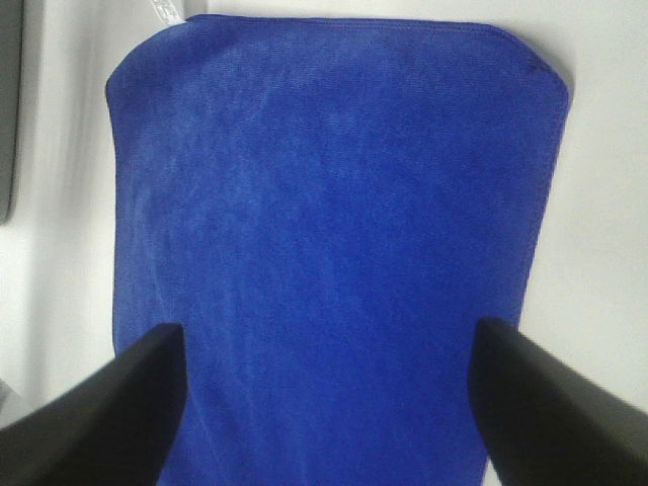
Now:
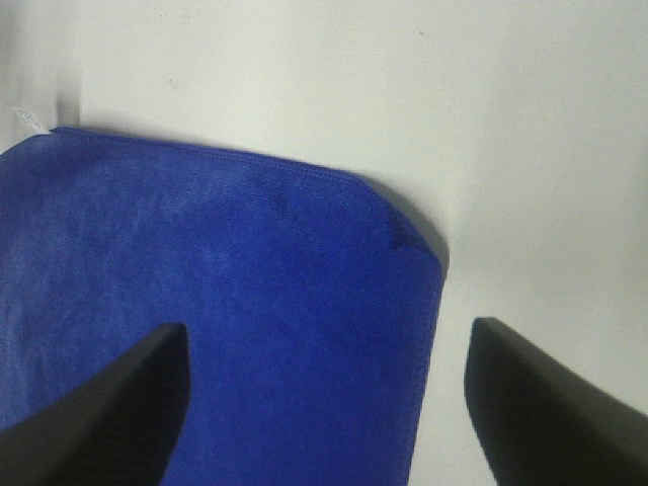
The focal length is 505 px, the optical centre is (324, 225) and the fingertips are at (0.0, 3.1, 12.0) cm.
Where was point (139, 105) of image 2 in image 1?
out of view
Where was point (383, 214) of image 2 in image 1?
[512, 55]
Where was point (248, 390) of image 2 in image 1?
[372, 232]
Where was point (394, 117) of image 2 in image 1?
out of view
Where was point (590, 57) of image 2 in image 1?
out of view
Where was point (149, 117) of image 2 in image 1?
out of view
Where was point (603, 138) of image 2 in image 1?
out of view
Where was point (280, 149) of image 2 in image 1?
[408, 12]
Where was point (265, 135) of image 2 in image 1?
out of view
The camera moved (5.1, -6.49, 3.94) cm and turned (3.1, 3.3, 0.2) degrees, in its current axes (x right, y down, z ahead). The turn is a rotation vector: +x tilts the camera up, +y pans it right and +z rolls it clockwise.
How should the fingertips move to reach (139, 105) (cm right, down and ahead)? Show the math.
In image 1: out of view, so can't triangulate
Estimated depth ≈ 29.2 cm
Right of the camera = (x - centre x) * depth / focal length = (139 - 324) * 29.2 / 505 = -10.7 cm
Down from the camera = (y - centre y) * depth / focal length = (105 - 225) * 29.2 / 505 = -6.9 cm
Offset = (right, down, depth) - fingertips = (-10.7, -6.9, 29.2) - (0.0, 3.1, 12.0) = (-10.7, -10.0, 17.2) cm
Between the fingers? no
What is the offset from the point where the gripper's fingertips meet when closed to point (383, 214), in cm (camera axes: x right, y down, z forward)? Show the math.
In image 1: (512, 55)
Lens distortion: small
Without the rotation = (512, 55) rotated by (-3.1, -3.3, -0.2) degrees = (476, 87)
Shift in y = 87 - 214 = -127 px
Pixels from centre = 87 - 225 = -138 px
Depth = (focal length * move down - pixels from centre * move ahead) / shift = (505 * (-6.49) - (-138) * 3.94) / (-127) = (-3277.45 - (-543.72)) / (-127) = -2733.73 / (-127) = 21.5 cm
Right of the camera = (x - centre x) * depth / focal length = (383 - 324) * 21.5 / 505 = 2.5 cm
Down from the camera = (y - centre y) * depth / focal length = (214 - 225) * 21.5 / 505 = -0.5 cm
Offset = (right, down, depth) - fingertips = (2.5, -0.5, 21.5) - (0.0, 3.1, 12.0) = (2.5, -3.6, 9.5) cm
Between the fingers? no
